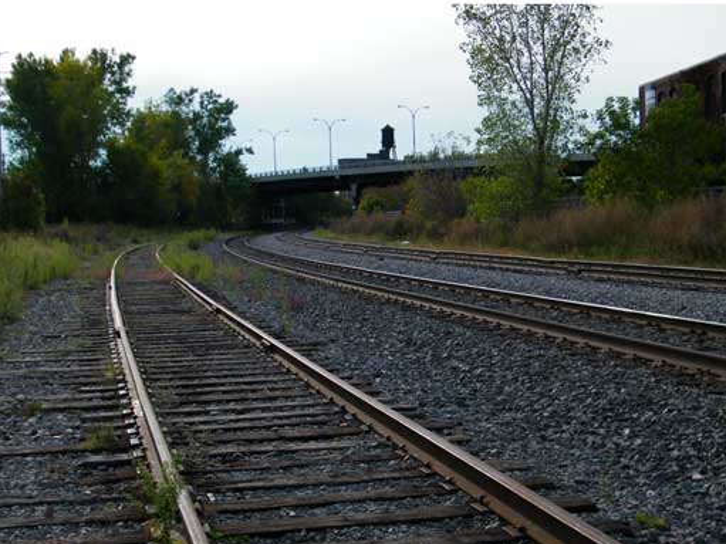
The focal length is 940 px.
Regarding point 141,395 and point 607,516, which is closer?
point 607,516

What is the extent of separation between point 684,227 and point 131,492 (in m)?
21.0

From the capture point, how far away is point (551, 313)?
13782 millimetres

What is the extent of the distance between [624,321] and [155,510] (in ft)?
27.6

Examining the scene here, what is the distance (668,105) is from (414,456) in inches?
1217

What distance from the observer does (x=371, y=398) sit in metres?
7.99

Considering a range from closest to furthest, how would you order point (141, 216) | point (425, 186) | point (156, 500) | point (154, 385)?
point (156, 500) → point (154, 385) → point (425, 186) → point (141, 216)

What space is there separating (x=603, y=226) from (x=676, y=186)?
19.3 ft

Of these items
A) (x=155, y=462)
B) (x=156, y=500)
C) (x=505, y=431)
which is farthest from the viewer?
(x=505, y=431)

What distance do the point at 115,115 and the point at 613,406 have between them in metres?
76.3

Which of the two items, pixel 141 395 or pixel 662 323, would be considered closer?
pixel 141 395

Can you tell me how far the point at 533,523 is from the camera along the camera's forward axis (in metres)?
4.83

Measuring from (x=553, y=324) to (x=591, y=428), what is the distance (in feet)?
14.3

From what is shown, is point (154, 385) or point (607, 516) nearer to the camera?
point (607, 516)

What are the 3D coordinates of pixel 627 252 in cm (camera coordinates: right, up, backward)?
(736, 55, -2612)

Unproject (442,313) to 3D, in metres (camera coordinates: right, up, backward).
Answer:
(1.21, -0.63, -14.36)

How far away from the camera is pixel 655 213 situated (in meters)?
27.6

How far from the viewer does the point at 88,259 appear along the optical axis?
122 feet

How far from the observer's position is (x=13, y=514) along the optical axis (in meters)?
5.48

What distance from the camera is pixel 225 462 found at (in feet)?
21.1

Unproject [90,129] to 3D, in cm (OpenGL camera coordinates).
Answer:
(-2143, 1116, -7442)

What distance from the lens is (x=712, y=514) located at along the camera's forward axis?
5.19 metres

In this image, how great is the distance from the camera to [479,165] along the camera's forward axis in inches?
1663
